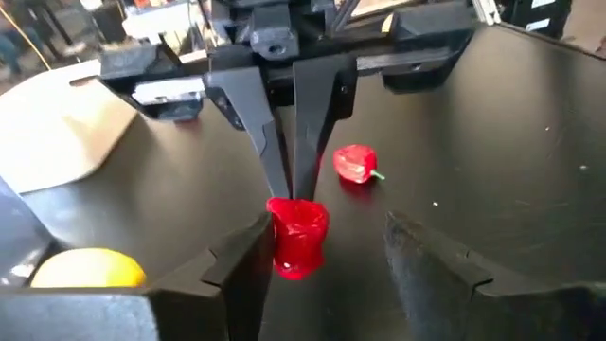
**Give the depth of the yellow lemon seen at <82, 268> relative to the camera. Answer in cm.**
Approximately 19 cm.

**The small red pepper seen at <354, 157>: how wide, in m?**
The small red pepper seen at <354, 157>: about 0.03 m.

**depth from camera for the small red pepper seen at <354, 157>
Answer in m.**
Maybe 0.25 m.

